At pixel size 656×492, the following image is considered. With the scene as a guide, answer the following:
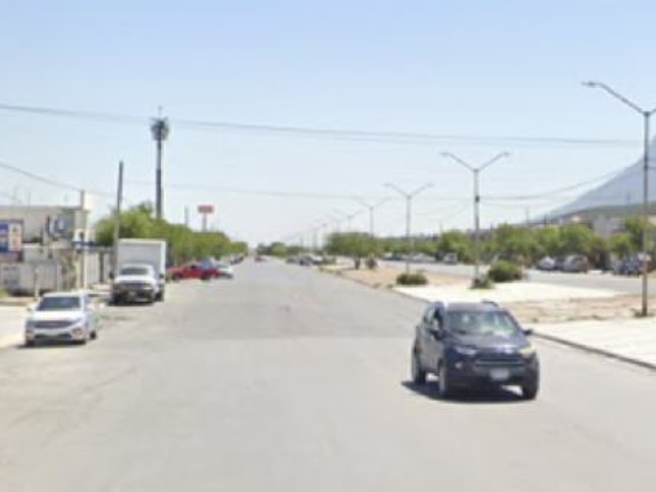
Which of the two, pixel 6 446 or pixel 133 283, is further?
pixel 133 283

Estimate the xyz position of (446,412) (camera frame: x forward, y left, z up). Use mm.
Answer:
(18233, -1785, -2495)

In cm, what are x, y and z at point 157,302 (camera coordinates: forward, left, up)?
(6040, 841, -277)

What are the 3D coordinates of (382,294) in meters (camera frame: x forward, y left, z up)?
(72.46, -3.31, -2.90)

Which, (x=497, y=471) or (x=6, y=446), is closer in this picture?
(x=497, y=471)

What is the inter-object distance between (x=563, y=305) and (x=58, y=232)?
35.5 meters

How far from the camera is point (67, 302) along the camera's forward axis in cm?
3553

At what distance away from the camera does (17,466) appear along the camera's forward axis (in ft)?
44.9

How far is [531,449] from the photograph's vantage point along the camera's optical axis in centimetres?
1447

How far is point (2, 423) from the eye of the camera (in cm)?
1774

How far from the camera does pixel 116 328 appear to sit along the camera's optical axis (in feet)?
137

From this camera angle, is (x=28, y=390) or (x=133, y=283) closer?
(x=28, y=390)

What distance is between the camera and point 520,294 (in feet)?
221

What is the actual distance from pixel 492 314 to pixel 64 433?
8.21 m

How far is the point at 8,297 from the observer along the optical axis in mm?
58611

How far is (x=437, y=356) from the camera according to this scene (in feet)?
67.8

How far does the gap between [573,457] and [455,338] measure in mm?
6575

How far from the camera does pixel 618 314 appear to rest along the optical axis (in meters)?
47.0

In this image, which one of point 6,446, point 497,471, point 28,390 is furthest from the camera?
point 28,390

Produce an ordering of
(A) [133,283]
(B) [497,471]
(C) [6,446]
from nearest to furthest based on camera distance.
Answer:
(B) [497,471], (C) [6,446], (A) [133,283]

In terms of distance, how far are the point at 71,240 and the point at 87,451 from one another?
58.5m

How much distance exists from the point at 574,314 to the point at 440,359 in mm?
28650

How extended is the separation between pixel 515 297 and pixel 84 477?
52.0 metres
